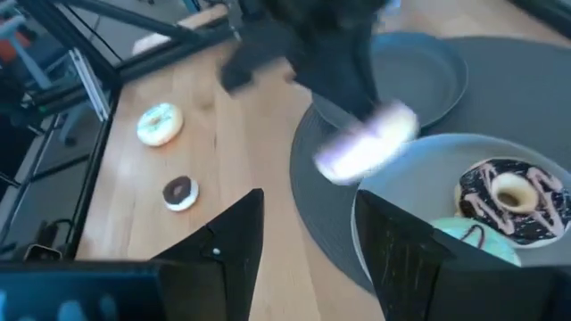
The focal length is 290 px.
Quick one: depth of pixel (x=456, y=116)? -> Around 34.0 cm
Tell me how far into the scene pixel (x=259, y=110) sits, measured from the camera. -> Around 46.8 cm
Find the distance between pixel (x=170, y=33) and the camera. -> Around 60.8 cm
Do you think pixel (x=160, y=140) or pixel (x=545, y=63) is closer to the camera? -> Pixel (x=545, y=63)
Compute the norm of the vector from pixel (x=221, y=49) to pixel (x=170, y=33). -> Around 10.9 cm
